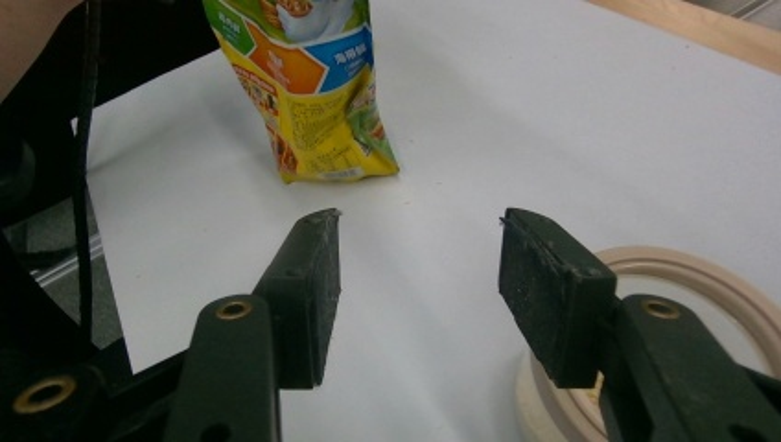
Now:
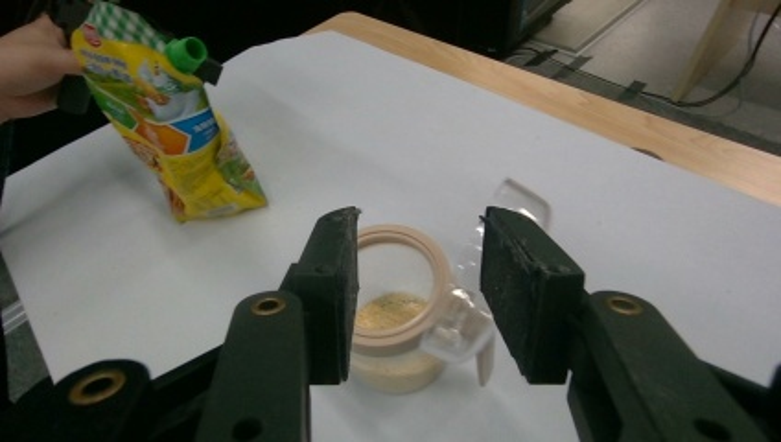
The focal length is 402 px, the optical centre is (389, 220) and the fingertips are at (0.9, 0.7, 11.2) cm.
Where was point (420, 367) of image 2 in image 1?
out of view
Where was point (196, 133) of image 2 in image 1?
[336, 65]
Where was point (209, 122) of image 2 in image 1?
[357, 50]
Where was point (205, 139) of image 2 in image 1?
[347, 74]
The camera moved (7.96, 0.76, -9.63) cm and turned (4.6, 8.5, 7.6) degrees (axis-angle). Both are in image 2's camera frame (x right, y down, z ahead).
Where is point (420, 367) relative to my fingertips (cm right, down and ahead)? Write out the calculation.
Match in image 1: out of view, so can't triangulate
Estimated depth ≈ 24.4 cm
Right of the camera = (x − centre x) × depth ÷ focal length = (420 − 389) × 24.4 ÷ 402 = 1.9 cm
Down from the camera = (y − centre y) × depth ÷ focal length = (367 − 220) × 24.4 ÷ 402 = 8.9 cm
Offset = (right, down, depth) − fingertips = (1.9, 8.9, 24.4) − (0.9, 0.7, 11.2) = (1.0, 8.2, 13.2) cm
Between the fingers? no
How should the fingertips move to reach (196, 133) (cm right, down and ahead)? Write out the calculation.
Match in image 1: (336, 65)
Lens distortion: small
With the camera's turn undone = (336, 65) rotated by (-4.6, -8.5, -7.6) degrees = (258, 109)
Disparity in x = 258 − 196 = 62 px
Pixels from centre = 258 − 389 = -131 px
Depth = (focal length × move right − pixels from centre × move ahead) ÷ disparity = (402 × 7.96 − (-131) × (-9.63)) ÷ 62 = (3199.92 − 1261.53) ÷ 62 = 1938.39 ÷ 62 = 31.3 cm
Right of the camera ≈ -15.2 cm
Down from the camera ≈ -6.8 cm
Offset = (right, down, depth) − fingertips = (-15.2, -6.8, 31.3) − (0.9, 0.7, 11.2) = (-16.1, -7.5, 20.1) cm
Between the fingers? no
